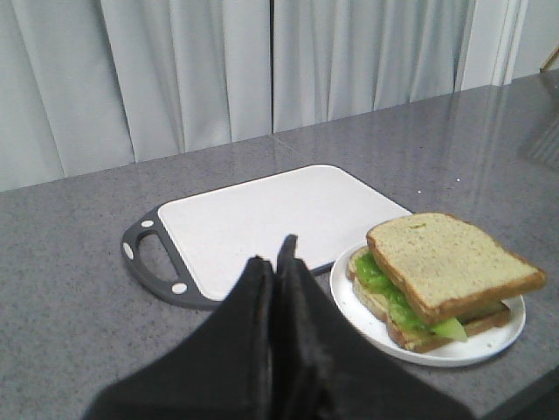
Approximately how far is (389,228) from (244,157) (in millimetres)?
387

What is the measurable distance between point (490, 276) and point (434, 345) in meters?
0.076

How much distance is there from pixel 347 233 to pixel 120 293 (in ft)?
0.899

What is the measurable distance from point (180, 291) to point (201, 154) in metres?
0.390

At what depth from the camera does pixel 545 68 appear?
127.7 centimetres

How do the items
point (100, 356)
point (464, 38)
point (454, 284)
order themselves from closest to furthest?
point (454, 284) < point (100, 356) < point (464, 38)

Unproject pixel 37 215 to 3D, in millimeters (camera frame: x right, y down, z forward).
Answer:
(-342, 35, 610)

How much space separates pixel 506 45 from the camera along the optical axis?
1124 mm

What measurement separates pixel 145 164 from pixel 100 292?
1.119 feet

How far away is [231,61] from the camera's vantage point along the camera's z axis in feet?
2.556

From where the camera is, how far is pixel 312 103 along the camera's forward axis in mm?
910

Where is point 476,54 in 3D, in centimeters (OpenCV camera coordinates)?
(50.2, -34.7, 110.5)

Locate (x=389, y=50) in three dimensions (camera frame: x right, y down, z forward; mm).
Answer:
(242, -309, 950)

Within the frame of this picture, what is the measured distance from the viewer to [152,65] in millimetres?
709

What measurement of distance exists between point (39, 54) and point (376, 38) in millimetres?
638

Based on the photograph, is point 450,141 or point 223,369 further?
point 450,141

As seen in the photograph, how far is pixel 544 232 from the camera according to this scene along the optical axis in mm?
545

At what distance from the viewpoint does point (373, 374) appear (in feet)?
0.206

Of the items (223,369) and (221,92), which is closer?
(223,369)

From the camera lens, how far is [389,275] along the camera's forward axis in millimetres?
399

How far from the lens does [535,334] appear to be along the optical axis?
0.398 m

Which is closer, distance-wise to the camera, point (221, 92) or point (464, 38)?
point (221, 92)

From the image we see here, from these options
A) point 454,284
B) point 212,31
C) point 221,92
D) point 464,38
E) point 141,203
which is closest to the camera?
point 454,284
